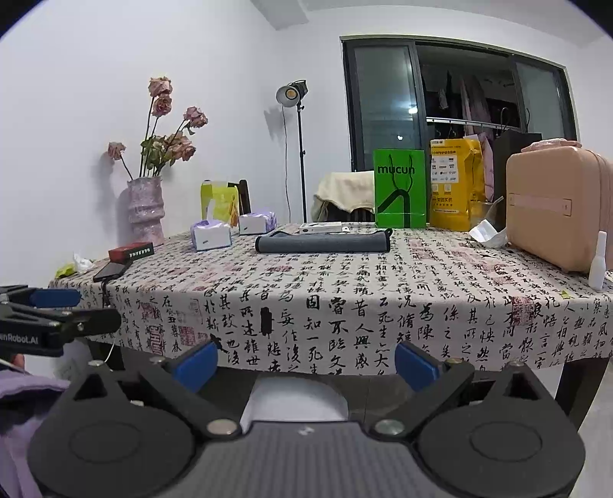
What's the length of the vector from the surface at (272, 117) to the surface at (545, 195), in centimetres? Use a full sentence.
The surface at (545, 195) lies at a distance from the surface at (272, 117) of about 206.8 centimetres.
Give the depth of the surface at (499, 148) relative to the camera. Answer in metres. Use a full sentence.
Looking through the camera, the surface at (499, 148) is about 0.675 metres away.
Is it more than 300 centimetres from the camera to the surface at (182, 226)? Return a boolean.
False
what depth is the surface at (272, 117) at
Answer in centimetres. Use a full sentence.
In camera coordinates, the surface at (272, 117) has a depth of 198.3 centimetres.
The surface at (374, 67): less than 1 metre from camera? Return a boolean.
False
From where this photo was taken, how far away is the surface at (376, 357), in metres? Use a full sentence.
The distance between the lens and the surface at (376, 357) is 0.360 metres.
